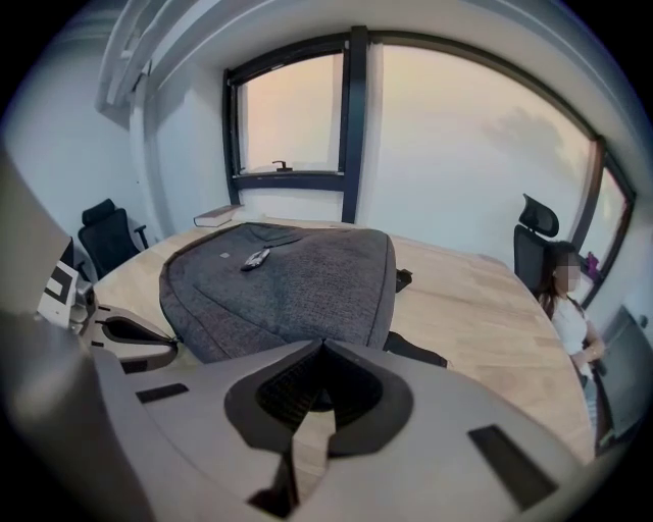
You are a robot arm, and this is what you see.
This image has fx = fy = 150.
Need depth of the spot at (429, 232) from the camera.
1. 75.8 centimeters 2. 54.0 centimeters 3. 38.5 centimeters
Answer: 1
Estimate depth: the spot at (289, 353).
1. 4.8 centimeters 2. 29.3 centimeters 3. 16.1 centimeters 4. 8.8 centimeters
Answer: 4
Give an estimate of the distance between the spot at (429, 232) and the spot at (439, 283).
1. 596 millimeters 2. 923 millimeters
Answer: 1
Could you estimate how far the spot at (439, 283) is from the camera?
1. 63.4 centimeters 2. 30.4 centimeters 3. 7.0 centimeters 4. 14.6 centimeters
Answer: 2
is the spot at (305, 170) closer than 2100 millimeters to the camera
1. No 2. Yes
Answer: 2
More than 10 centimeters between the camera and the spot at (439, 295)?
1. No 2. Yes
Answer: 2
